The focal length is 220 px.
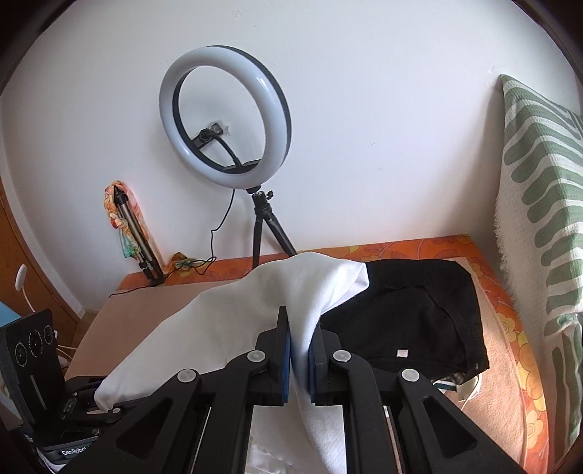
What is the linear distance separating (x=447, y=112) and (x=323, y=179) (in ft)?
1.006

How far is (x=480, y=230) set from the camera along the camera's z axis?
0.438 m

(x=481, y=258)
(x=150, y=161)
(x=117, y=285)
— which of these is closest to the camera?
(x=481, y=258)

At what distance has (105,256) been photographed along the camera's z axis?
28.23 inches

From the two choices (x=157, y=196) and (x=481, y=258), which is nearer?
(x=481, y=258)

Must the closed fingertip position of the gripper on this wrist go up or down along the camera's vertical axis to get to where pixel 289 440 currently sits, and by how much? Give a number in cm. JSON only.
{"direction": "down", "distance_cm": 8.0}

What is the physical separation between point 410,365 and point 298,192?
0.383 m

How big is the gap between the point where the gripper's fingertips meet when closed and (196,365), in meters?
0.098

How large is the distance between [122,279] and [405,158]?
112.7 cm

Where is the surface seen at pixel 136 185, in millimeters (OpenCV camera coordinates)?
(-438, -187, 489)

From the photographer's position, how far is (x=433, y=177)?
0.391 m

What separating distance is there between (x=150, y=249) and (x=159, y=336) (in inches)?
19.79

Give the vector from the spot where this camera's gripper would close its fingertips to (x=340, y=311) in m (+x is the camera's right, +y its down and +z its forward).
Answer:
(0.059, 0.040, 0.152)

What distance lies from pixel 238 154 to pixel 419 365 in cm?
47.4

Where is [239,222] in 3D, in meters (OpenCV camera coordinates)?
(-0.132, -0.075, 0.531)

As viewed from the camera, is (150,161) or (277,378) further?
(150,161)

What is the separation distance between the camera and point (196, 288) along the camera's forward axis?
535 millimetres

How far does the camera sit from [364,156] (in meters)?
0.396

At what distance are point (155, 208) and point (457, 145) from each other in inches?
29.83

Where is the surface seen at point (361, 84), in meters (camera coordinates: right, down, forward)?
(0.120, -0.301, 0.306)

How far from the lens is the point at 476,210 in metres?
0.409

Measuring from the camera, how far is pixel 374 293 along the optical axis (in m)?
0.285

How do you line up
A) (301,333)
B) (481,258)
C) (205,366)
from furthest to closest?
(481,258)
(205,366)
(301,333)

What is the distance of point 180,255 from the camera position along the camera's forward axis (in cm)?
62.0

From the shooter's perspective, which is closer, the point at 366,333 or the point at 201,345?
the point at 201,345

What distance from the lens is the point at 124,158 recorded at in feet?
1.435

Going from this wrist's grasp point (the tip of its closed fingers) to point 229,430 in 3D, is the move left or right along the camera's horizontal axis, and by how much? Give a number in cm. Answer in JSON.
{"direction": "left", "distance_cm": 1.7}
